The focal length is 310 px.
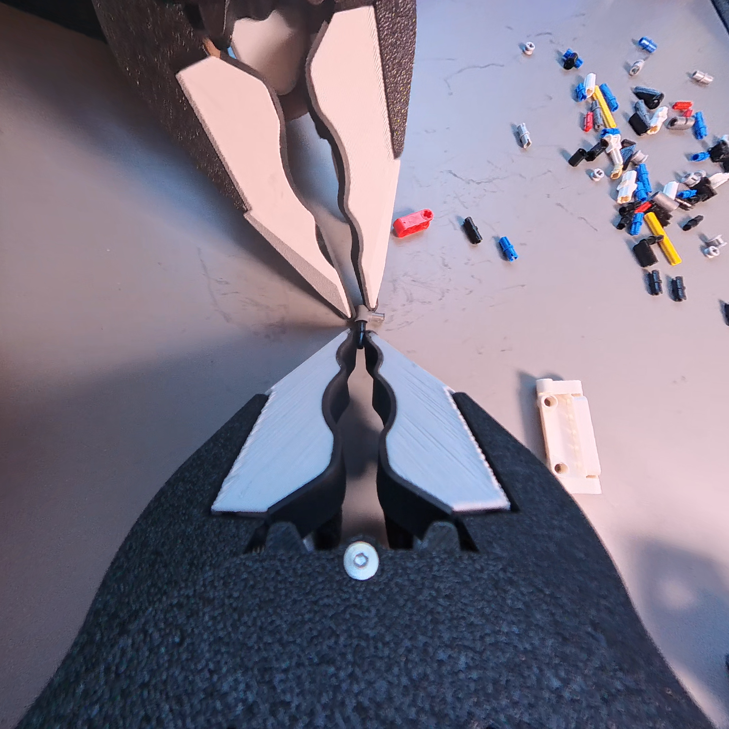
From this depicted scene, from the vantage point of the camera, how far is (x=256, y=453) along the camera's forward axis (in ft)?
0.25

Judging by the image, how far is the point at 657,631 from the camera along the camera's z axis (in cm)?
14.4

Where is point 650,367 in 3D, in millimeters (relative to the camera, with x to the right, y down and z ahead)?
(170, 2, 182)

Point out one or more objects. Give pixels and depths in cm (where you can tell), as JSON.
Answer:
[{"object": "black pin", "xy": [360, 335]}, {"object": "red beam", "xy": [412, 223], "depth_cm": 17.0}]

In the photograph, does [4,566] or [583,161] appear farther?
[583,161]

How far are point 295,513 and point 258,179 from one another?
0.371 ft

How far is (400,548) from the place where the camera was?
13.5cm

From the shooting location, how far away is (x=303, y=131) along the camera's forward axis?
0.18 meters

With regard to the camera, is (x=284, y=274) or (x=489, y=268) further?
(x=489, y=268)

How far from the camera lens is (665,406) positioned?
0.18 m

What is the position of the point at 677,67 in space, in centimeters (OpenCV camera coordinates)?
(27.1, -25.7, 26.4)

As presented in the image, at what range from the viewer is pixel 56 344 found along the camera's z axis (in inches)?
5.23

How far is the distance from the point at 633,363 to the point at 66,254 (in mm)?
305

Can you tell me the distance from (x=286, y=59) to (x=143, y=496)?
17.7 centimetres

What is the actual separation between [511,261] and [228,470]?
0.18 meters

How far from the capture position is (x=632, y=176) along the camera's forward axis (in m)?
0.21

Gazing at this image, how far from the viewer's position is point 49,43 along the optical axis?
16.8 centimetres

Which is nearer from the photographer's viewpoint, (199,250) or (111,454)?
(111,454)
